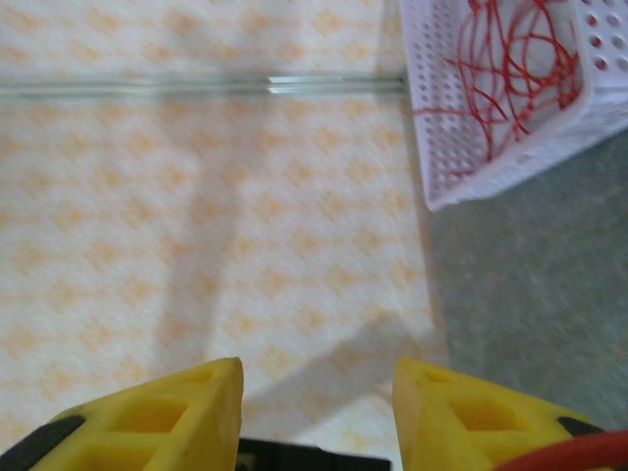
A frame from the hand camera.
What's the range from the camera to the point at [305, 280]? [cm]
approx. 71cm
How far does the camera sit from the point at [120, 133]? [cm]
approx. 74cm
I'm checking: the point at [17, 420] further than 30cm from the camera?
yes
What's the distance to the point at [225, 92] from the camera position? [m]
approx. 0.78m
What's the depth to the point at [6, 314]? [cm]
approx. 65cm
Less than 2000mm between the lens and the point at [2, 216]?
yes
